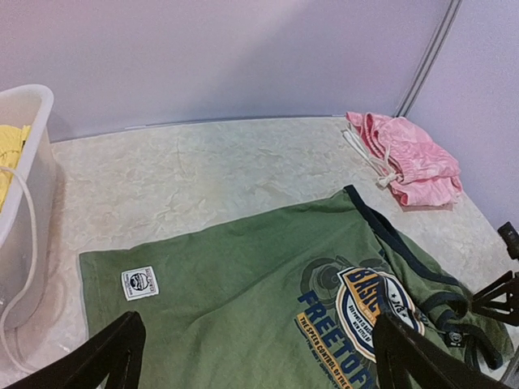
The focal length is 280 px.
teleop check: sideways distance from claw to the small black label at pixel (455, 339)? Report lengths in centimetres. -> right 30.0 centimetres
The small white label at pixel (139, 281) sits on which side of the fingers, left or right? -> left
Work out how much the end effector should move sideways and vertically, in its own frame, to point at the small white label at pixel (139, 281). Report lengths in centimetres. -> left 14.4 centimetres / down 14.1 centimetres
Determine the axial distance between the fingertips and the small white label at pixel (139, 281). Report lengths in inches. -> 6.5 inches
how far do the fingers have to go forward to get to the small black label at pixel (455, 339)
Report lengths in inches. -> 4.6 inches
